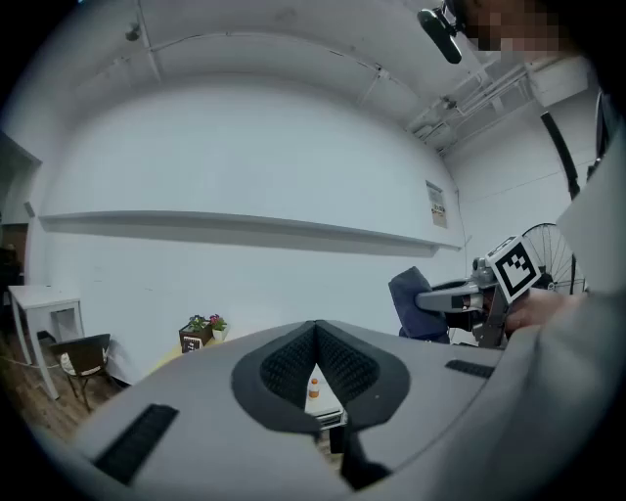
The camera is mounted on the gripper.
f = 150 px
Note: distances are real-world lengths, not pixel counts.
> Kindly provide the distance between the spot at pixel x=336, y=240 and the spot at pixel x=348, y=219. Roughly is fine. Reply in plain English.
Measured in 3D, the distance from the spot at pixel x=336, y=240 to the spot at pixel x=348, y=219 is 20 centimetres.
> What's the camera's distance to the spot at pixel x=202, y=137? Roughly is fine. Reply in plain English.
The depth at the spot at pixel x=202, y=137 is 74 centimetres.
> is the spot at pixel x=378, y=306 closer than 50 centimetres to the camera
no
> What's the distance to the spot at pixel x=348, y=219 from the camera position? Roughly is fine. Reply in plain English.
The spot at pixel x=348, y=219 sits 99 centimetres from the camera.
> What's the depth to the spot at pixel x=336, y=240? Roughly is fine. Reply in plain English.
The spot at pixel x=336, y=240 lies at roughly 113 centimetres from the camera.
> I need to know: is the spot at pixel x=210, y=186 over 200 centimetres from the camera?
no
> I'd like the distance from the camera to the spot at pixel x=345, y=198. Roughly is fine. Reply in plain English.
The range from the camera to the spot at pixel x=345, y=198 is 100 centimetres.
